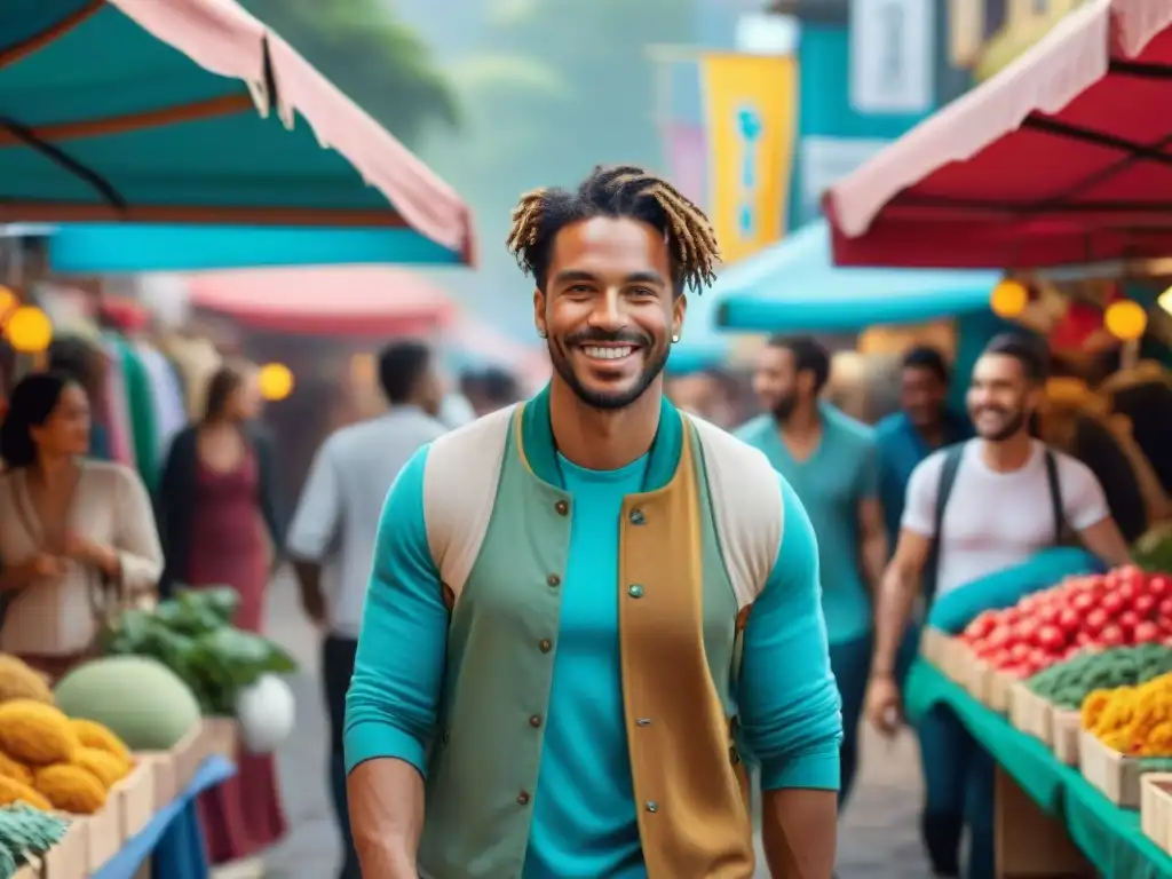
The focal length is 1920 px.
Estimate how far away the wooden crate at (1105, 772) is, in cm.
481.2
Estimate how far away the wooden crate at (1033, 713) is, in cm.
584.4
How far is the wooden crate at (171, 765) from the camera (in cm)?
544.5
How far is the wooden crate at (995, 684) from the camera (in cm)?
639.8
